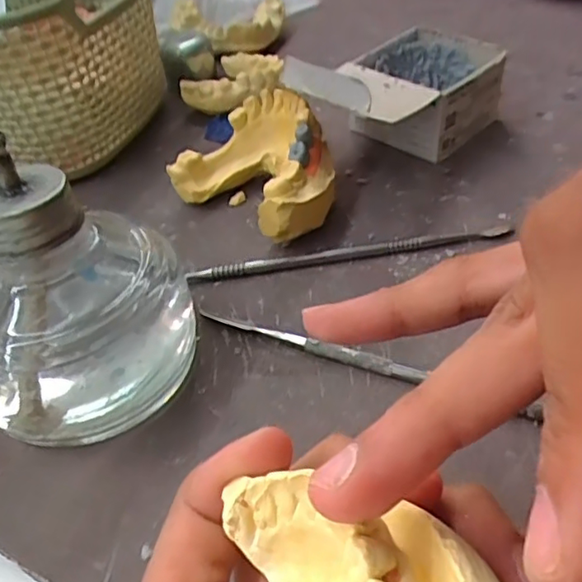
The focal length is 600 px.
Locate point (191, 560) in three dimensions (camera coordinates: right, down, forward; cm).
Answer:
(-1.9, 5.1, 11.5)

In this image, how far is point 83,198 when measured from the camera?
291 millimetres

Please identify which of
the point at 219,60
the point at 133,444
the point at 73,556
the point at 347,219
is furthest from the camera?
the point at 219,60

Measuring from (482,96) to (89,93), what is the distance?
0.18 meters

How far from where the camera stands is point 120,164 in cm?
30.7

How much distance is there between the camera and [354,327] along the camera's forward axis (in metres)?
0.14

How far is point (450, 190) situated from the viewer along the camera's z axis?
0.27 metres

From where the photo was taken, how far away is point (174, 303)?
198mm

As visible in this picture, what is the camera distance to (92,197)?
29.1cm

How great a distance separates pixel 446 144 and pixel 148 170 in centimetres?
14.5

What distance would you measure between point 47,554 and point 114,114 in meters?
0.20

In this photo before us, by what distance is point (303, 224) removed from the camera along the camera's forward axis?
240mm

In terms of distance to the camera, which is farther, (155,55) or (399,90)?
(155,55)

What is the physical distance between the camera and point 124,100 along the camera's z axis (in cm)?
29.5

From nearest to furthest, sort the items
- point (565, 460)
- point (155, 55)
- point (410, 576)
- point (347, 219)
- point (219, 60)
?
point (565, 460) → point (410, 576) → point (347, 219) → point (155, 55) → point (219, 60)

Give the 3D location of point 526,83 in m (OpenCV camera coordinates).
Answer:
(0.130, -0.115, 0.335)

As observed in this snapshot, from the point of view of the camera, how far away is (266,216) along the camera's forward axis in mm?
235

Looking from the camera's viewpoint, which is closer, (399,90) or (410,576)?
(410,576)

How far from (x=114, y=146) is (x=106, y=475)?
0.575 ft

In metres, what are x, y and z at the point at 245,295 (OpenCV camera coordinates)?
(-0.018, 0.002, 0.234)

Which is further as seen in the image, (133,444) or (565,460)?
(133,444)

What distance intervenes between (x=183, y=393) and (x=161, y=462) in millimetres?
25

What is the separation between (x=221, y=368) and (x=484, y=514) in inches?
4.47
